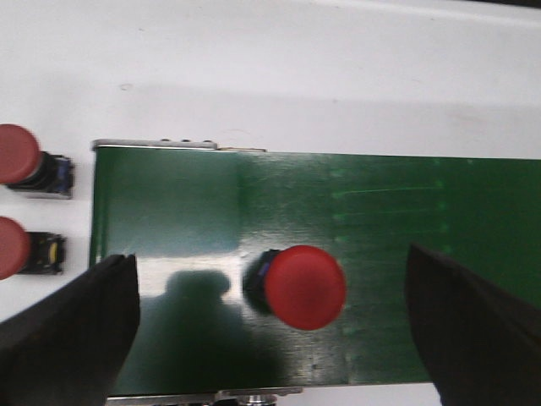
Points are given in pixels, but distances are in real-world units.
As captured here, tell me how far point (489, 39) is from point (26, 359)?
46.3 centimetres

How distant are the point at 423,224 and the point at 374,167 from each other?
0.052 m

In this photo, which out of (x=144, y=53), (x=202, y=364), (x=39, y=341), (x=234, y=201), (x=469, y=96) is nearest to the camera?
(x=39, y=341)

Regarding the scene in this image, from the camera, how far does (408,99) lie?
15.12 inches

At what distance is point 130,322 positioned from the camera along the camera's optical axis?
10.3cm

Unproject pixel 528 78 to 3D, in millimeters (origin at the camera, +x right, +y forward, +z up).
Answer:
(252, 408, 103)

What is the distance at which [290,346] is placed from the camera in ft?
0.837

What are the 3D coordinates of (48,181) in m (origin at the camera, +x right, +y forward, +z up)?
(-0.154, 0.288, 0.002)

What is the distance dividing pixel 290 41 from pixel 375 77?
8.5cm

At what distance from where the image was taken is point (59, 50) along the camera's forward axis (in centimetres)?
34.7

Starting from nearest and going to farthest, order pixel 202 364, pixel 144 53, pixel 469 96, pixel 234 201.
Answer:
1. pixel 202 364
2. pixel 234 201
3. pixel 144 53
4. pixel 469 96

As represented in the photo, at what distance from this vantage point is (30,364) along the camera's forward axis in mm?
65

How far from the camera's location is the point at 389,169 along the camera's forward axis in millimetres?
290

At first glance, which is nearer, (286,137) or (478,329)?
(478,329)

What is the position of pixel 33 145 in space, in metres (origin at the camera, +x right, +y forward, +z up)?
(-0.145, 0.254, 0.024)

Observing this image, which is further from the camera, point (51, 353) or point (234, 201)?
point (234, 201)

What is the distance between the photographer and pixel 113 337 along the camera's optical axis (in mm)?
94

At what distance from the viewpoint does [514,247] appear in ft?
0.952

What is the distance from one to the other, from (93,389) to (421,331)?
0.075m

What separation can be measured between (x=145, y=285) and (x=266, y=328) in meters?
0.078

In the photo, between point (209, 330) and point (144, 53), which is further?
point (144, 53)

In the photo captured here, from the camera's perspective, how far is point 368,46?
0.392 meters

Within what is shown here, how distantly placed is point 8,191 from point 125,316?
270 mm
